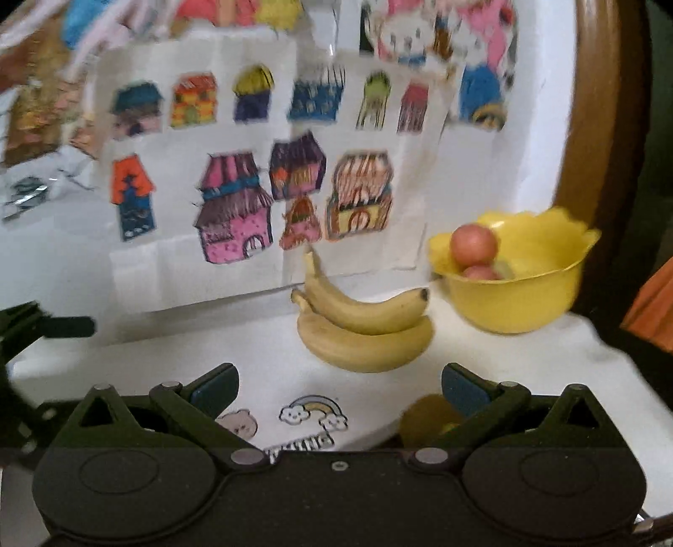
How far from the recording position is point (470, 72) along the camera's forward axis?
0.31m

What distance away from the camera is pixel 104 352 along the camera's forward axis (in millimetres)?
278

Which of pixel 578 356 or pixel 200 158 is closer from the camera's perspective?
pixel 200 158

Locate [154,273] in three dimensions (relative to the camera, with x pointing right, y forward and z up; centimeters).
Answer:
(-18.5, 27.6, 1.6)

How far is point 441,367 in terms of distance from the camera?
31.4 centimetres

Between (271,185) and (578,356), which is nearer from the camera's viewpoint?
(271,185)

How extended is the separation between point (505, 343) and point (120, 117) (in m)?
0.48

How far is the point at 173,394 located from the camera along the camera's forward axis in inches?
3.12

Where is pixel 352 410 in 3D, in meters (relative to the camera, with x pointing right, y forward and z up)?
(0.011, 0.266, -0.106)

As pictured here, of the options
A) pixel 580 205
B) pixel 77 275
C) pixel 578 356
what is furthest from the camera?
pixel 580 205

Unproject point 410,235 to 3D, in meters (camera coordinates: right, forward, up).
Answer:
(0.094, 0.404, 0.071)

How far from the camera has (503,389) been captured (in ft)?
0.28

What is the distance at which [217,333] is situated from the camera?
33.0 cm

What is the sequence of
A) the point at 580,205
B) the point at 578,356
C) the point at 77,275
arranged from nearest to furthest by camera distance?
the point at 77,275 → the point at 578,356 → the point at 580,205

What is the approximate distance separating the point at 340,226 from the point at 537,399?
11.77 inches

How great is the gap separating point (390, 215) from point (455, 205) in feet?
0.38

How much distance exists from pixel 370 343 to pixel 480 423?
0.23 meters

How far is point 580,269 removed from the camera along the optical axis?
274mm

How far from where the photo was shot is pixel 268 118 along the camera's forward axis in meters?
0.25

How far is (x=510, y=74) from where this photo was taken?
32.8 centimetres

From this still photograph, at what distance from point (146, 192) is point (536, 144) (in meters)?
0.55

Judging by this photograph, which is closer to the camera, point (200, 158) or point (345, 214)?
point (200, 158)

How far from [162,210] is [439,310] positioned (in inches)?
13.52
